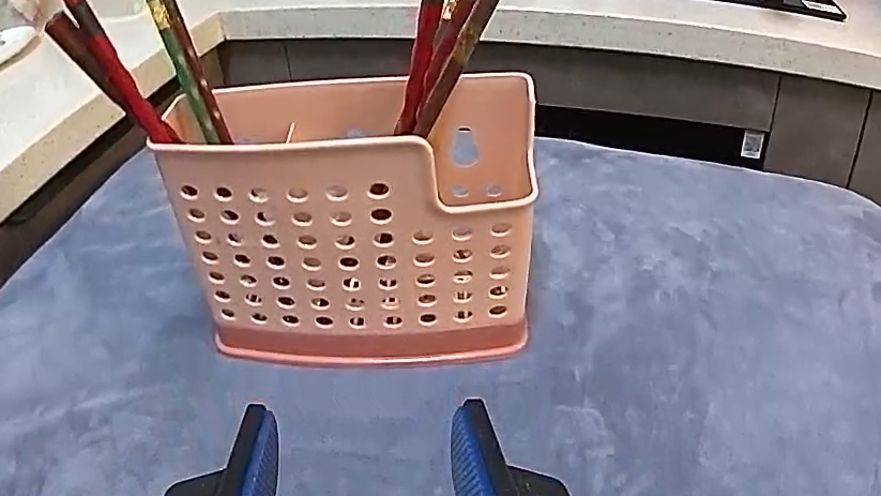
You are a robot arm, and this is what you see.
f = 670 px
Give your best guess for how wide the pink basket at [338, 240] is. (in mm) 178 millimetres
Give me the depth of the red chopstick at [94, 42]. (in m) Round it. 0.26 metres
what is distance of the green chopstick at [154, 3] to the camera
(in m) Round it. 0.31 metres
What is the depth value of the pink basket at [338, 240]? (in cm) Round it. 33 centimetres
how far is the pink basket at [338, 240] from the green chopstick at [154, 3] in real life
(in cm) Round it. 16 centimetres
